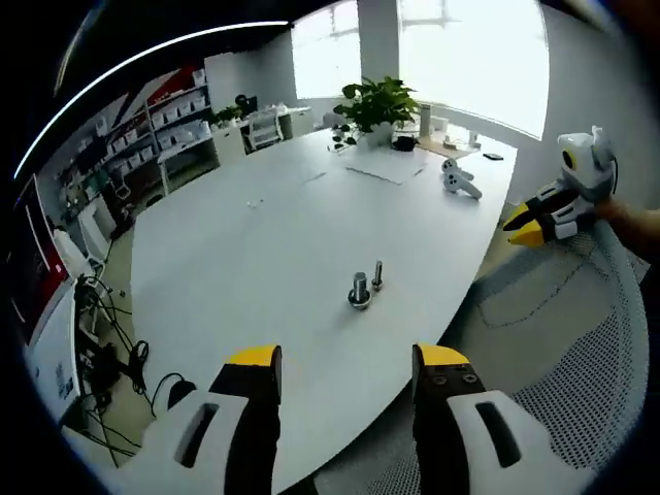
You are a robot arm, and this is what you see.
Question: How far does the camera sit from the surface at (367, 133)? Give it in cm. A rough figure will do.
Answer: The surface at (367, 133) sits about 95 cm away.

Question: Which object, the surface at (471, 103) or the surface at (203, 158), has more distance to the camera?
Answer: The farther one is the surface at (203, 158).

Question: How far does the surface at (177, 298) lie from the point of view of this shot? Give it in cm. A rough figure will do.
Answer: I'd estimate 37 cm.

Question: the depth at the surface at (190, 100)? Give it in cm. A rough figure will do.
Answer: About 307 cm.

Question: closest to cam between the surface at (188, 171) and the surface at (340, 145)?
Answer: The surface at (340, 145) is in front.

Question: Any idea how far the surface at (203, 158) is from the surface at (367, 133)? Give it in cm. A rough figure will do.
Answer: Roughly 461 cm.

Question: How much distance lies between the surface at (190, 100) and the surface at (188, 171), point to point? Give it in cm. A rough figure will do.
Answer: It comes to 176 cm.

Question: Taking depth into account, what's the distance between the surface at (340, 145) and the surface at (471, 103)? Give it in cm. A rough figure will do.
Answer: Somewhere around 212 cm.

